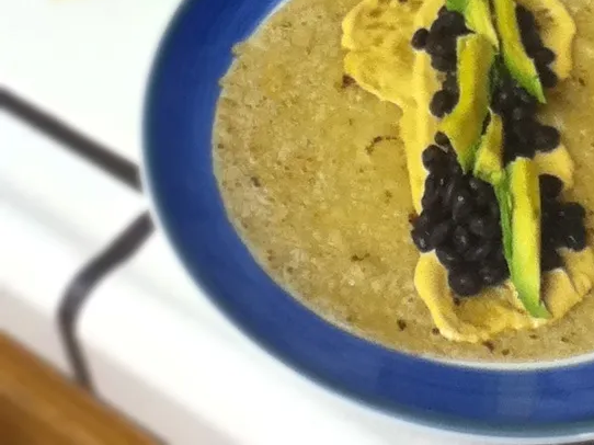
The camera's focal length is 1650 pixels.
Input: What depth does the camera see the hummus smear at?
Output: roughly 63.1 centimeters
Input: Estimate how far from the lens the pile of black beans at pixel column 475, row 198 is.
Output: roughly 60.0 centimeters
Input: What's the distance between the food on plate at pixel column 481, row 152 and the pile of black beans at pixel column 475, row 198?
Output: roughly 2.0 centimeters
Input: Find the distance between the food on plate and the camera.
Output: roughly 61.1 centimeters
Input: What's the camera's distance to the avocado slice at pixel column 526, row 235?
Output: roughly 58.8 centimeters
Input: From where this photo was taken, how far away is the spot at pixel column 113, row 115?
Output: roughly 64.1 centimeters
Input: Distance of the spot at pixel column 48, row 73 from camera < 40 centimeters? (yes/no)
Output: no
